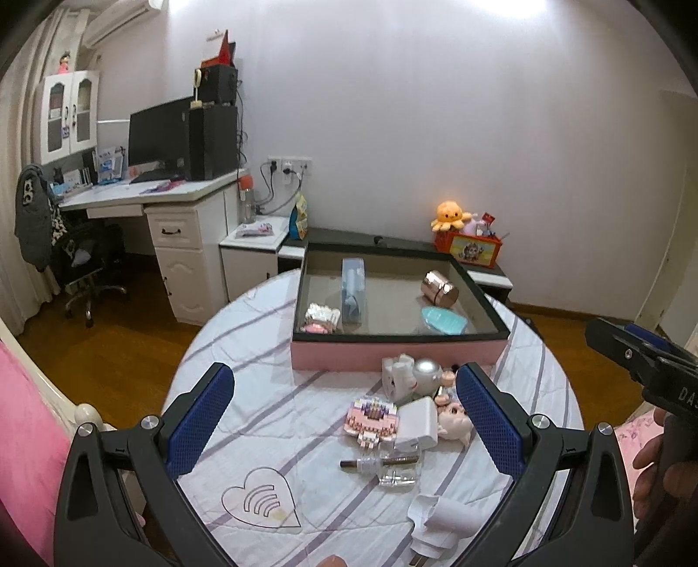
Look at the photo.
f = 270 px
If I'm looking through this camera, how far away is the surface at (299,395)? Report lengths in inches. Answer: 10.8
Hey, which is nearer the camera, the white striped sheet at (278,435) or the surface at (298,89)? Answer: white striped sheet at (278,435)
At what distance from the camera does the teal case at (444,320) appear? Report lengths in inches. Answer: 13.7
